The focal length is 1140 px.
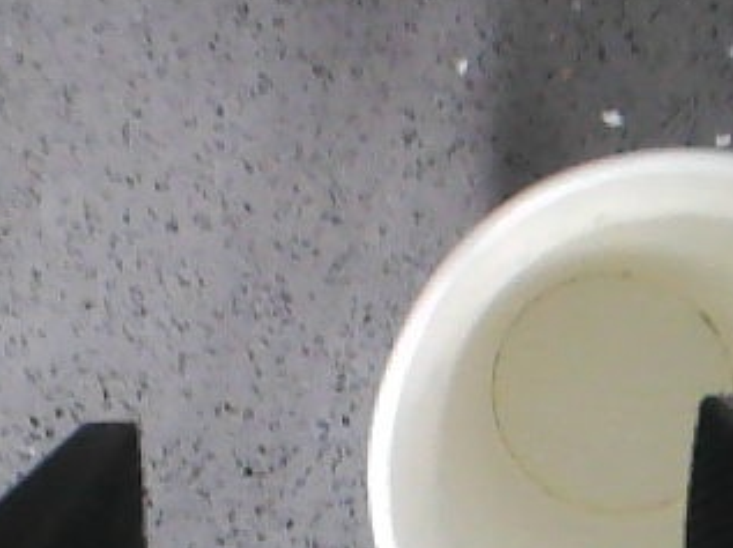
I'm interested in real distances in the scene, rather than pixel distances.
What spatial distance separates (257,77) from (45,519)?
0.215 meters

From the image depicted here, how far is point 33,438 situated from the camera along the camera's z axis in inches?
11.82

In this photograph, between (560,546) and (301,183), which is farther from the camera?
(301,183)

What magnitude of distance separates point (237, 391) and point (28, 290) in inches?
2.38

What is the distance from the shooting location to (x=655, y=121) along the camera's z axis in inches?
11.13

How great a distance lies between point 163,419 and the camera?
11.71 inches

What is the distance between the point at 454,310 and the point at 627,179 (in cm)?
3.1

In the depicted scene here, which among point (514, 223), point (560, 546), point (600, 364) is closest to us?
point (514, 223)

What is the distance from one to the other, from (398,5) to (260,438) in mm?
117

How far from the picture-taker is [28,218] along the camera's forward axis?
0.302 meters

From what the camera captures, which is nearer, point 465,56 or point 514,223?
point 514,223

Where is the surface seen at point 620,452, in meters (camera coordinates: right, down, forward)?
(0.062, 0.044, 0.282)

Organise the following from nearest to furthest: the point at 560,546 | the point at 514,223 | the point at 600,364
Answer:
the point at 514,223
the point at 560,546
the point at 600,364

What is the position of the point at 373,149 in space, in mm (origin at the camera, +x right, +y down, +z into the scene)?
(2, -32, 293)

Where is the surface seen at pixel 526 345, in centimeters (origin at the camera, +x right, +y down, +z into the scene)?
(3.9, 1.8, 28.2)

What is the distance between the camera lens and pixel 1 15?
0.995ft

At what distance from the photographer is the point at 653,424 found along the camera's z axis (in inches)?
11.09

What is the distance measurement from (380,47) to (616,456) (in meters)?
0.119

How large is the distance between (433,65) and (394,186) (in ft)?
0.108

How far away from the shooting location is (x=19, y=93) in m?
0.303

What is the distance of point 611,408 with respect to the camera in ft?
0.924

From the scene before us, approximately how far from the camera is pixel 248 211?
29.7cm
